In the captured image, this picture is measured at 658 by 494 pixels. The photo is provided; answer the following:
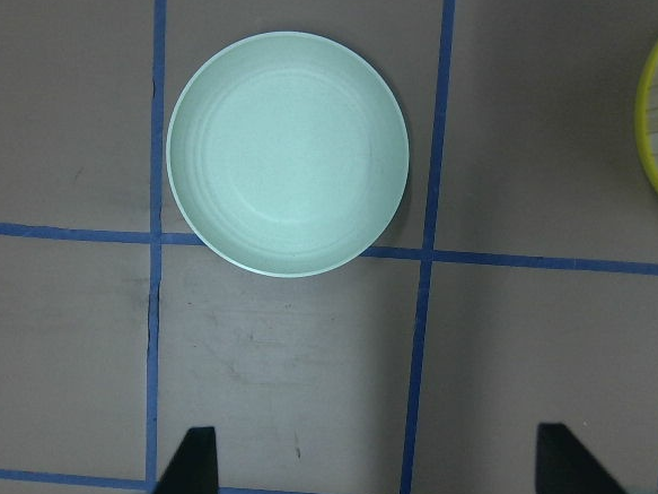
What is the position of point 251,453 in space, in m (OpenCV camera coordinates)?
(-0.074, 0.195, 0.495)

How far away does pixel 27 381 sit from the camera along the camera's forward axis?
49.2 cm

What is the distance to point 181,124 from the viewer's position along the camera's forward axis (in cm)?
43.7

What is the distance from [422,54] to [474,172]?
109mm

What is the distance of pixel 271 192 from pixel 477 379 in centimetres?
25.3

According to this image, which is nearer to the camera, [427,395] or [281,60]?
[281,60]

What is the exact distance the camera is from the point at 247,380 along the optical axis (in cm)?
48.5

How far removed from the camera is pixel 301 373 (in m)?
0.483

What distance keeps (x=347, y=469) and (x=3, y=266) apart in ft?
1.207

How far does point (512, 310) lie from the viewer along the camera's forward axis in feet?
1.538

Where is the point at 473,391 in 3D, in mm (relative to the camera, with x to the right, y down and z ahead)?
(133, 133, 480)

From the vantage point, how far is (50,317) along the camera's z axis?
482 millimetres

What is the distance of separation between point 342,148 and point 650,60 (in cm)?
26.5

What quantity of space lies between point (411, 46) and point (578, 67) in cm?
14.3

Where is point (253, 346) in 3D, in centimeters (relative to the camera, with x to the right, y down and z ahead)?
(-6.9, 9.1, 48.1)

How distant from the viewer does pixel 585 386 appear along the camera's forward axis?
0.476 meters

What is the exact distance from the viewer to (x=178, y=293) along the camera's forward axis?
0.476 metres

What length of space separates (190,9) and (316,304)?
276 mm

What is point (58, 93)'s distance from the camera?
0.454 meters

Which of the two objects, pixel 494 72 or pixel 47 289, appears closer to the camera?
pixel 494 72

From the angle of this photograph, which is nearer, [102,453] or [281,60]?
[281,60]
